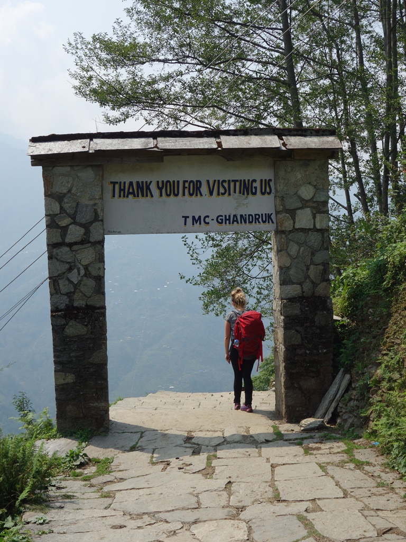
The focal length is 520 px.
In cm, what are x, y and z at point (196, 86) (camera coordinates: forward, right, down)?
(1434, -18, -511)

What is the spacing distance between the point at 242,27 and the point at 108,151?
10083 mm

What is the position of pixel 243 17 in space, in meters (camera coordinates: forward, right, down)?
(14.42, 1.14, -7.05)

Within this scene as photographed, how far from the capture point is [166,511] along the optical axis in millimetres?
4059

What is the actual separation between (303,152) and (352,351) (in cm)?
265

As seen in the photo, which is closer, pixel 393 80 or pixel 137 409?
pixel 137 409

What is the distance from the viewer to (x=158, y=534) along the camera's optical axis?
364cm

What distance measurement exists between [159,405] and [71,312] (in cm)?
353

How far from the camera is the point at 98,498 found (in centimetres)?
449

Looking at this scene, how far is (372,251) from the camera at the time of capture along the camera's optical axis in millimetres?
9578

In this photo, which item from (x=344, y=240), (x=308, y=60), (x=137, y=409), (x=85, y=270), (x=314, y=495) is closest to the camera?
(x=314, y=495)

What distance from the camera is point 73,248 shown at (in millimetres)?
6543

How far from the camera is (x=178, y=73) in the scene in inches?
565

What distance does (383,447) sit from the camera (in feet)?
16.5

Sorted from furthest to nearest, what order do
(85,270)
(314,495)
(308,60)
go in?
(308,60) > (85,270) > (314,495)

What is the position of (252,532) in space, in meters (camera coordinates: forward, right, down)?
(3.58, 0.35, 1.80)

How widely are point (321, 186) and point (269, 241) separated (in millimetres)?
7621

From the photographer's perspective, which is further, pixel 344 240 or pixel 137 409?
pixel 344 240

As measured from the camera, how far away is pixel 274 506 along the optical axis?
4.00 metres

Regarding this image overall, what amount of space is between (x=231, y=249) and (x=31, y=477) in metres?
10.5

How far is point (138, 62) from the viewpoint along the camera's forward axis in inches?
563

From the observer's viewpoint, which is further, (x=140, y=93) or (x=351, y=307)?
(x=140, y=93)

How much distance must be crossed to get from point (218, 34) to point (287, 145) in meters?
9.49
